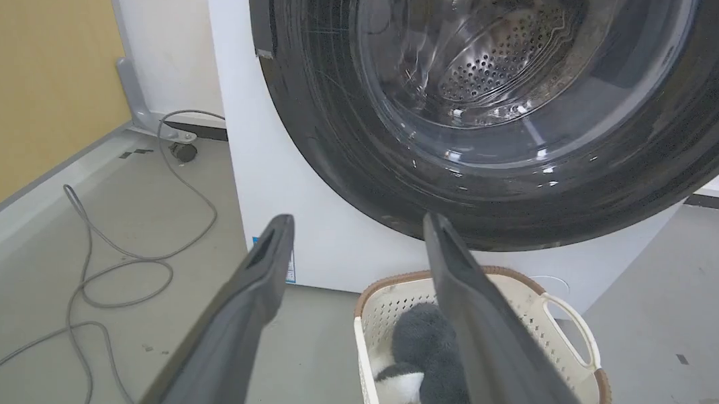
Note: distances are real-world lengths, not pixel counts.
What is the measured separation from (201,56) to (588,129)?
3.042 feet

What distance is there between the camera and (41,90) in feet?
2.272

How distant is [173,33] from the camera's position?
2.846 feet

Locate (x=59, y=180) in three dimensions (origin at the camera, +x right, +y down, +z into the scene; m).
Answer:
(-0.729, -0.053, 0.791)

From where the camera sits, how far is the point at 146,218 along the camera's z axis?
770mm

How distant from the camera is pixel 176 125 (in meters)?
1.030

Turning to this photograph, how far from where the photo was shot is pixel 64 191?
2.661 ft

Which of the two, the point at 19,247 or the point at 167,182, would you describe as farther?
the point at 167,182

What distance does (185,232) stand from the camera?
743mm

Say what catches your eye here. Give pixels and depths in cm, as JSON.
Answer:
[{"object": "door", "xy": [342, 139], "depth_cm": 38.3}]

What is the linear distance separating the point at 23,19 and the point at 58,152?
28.2 centimetres

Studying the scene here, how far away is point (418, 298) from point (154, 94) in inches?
37.82

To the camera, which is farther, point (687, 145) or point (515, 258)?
point (515, 258)

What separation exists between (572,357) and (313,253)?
40.2 cm

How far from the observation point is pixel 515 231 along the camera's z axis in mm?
419

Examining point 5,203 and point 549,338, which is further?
point 5,203

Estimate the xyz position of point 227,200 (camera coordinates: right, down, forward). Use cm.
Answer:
(-32.9, -0.2, 83.3)

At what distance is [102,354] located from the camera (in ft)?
1.703
